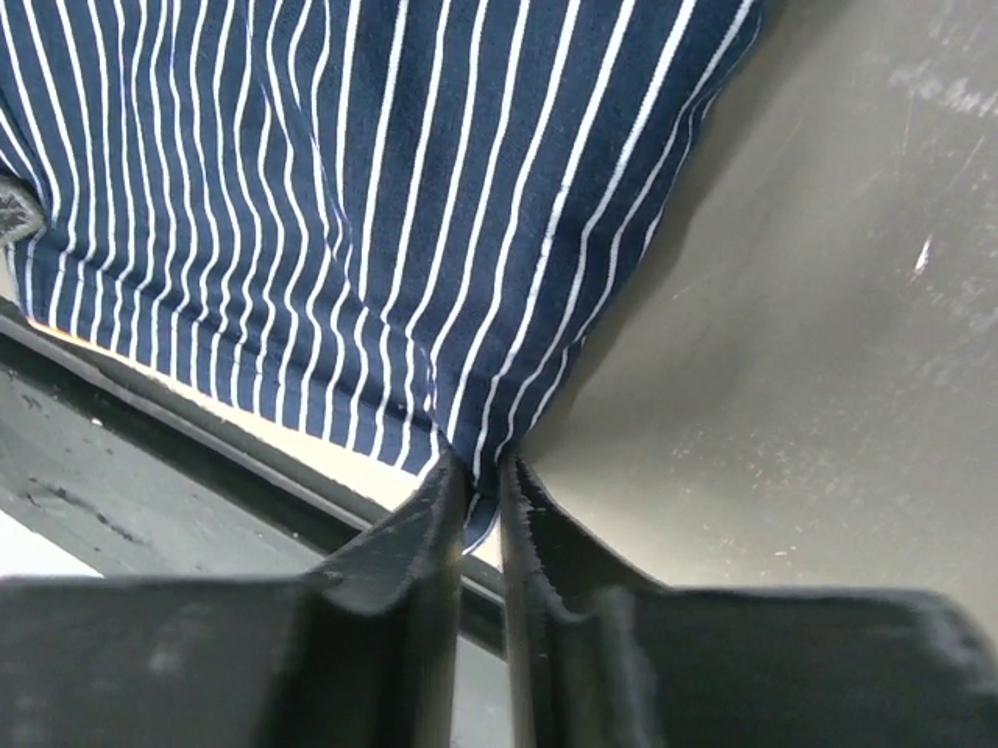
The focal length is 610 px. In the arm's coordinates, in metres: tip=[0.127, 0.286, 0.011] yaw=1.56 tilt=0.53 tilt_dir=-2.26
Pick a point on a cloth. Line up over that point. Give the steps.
Cloth: at (362, 218)
Where the gripper would land: (483, 462)
Gap right in the picture ≈ -0.025 m
Gap up in the picture ≈ 0.058 m
Picture right, in the arm's axes = (cos(yaw), sin(yaw)) = (cos(1.56), sin(1.56)) = (0.011, 1.000)
Picture up, in the arm's axes = (-sin(yaw), cos(yaw)) = (-1.000, 0.011)
Move = gap right × picture right + gap up × picture up = -0.025 × (0.011, 1.000) + 0.058 × (-1.000, 0.011) = (-0.058, -0.024) m
Target = tip + move = (0.127, 0.286) + (-0.058, -0.024) = (0.069, 0.262) m
Length of the move = √((-0.058)² + (-0.024)²) = 0.063 m
Lined up to begin with (within 0.02 m)? 0.063 ≥ 0.02, so no
